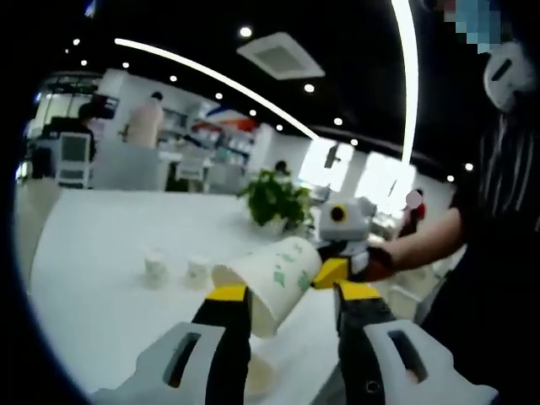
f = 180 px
The depth of the point at (363, 266) is 0.7 feet.
The depth of the point at (408, 124) is 7.4 feet.
The depth of the point at (325, 227) is 0.9 feet.
The depth of the point at (160, 207) is 2.4 feet.
The depth of the point at (305, 93) is 11.5 feet.
